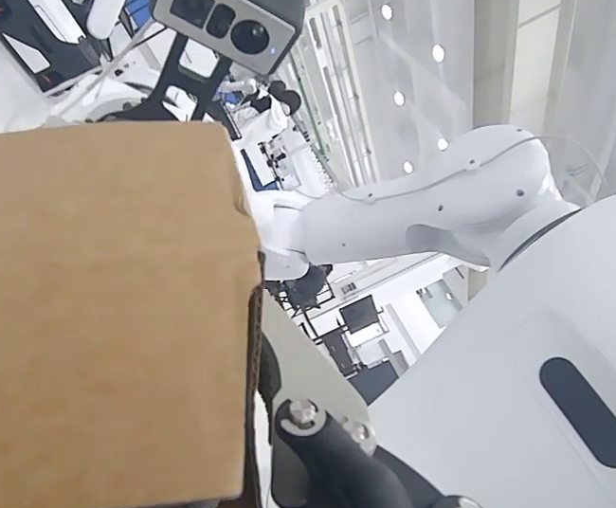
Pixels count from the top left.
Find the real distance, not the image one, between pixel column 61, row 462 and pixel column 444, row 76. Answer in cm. I get 647.8 centimetres.
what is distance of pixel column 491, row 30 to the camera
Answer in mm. 5207 millimetres or so.
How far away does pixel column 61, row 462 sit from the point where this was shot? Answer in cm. 4.7 centimetres.
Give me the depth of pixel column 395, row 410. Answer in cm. It's 37.3 centimetres away.
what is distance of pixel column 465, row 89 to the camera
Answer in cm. That's 582.2 centimetres.
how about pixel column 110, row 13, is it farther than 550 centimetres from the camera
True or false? false
